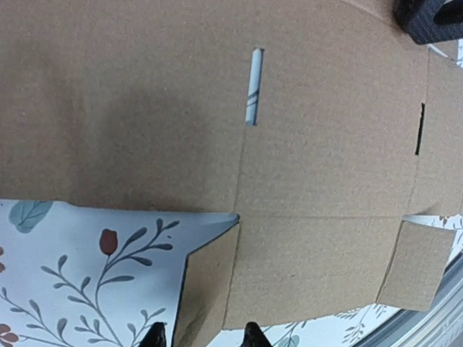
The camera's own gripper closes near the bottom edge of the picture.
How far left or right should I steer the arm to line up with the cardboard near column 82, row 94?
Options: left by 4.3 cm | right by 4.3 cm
left by 4.3 cm
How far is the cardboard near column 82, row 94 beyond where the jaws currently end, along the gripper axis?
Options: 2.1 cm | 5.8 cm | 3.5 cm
3.5 cm
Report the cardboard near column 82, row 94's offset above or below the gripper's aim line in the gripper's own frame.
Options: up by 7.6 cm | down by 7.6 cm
up by 7.6 cm
